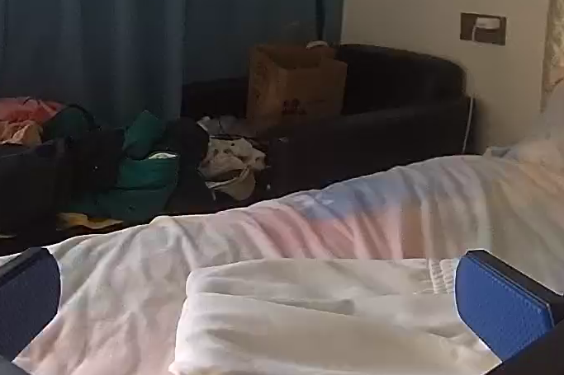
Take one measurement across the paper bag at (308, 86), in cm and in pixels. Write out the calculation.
True size ≈ 31.3 cm
Opposite edges: (248, 90), (345, 84)
Size in pixels = sqrt((345 - 248)^2 + (90 - 84)^2) = 97 px
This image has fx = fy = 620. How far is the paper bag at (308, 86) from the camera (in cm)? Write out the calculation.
Distance = focal length * true size / size in pixels = 620 * 31.3 / 97 = 200.1 cm
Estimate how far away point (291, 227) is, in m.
0.920
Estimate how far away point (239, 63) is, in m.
2.061
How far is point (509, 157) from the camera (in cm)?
119.8
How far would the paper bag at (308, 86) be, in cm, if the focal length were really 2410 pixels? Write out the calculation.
Distance = focal length * true size / size in pixels = 2410 * 31.3 / 97 = 777.7 cm
